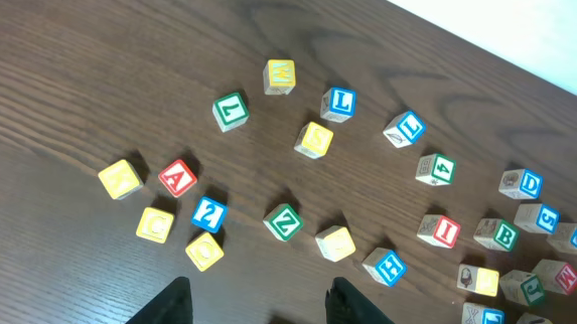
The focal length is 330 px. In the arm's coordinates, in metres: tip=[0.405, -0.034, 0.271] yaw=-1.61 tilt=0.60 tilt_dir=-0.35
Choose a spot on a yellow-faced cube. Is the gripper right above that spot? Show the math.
Yellow-faced cube: at (204, 251)
Spot straight below the gripper: (205, 238)
Gap right in the picture ≈ -0.001 m
Gap up in the picture ≈ -0.013 m
Picture right, in the arm's axes = (cos(yaw), sin(yaw)) = (cos(-1.61), sin(-1.61)) = (-0.039, -0.999)
Picture up, in the arm's axes = (-sin(yaw), cos(yaw)) = (0.999, -0.039)
Move = gap right × picture right + gap up × picture up = -0.001 × (-0.039, -0.999) + (-0.013) × (0.999, -0.039) = (-0.013, 0.002) m
Goal = tip + move = (0.405, -0.034) + (-0.013, 0.002) = (0.392, -0.032) m
Length of the move = √((-0.013)² + 0.002²) = 0.013 m
Lined up (within 0.02 m)? 0.013 < 0.02, so yes
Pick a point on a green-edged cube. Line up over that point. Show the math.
Green-edged cube: at (231, 114)
Spot straight below the gripper: (205, 238)
Gap right in the picture ≈ 0.022 m
Gap up in the picture ≈ 0.132 m
Picture right, in the arm's axes = (cos(yaw), sin(yaw)) = (cos(-1.61), sin(-1.61)) = (-0.039, -0.999)
Picture up, in the arm's axes = (-sin(yaw), cos(yaw)) = (0.999, -0.039)
Move = gap right × picture right + gap up × picture up = 0.022 × (-0.039, -0.999) + 0.132 × (0.999, -0.039) = (0.131, -0.027) m
Goal = tip + move = (0.405, -0.034) + (0.131, -0.027) = (0.536, -0.061) m
Length of the move = √(0.131² + (-0.027)²) = 0.134 m
Already lined up (within 0.02 m)? 0.134 ≥ 0.02, so no
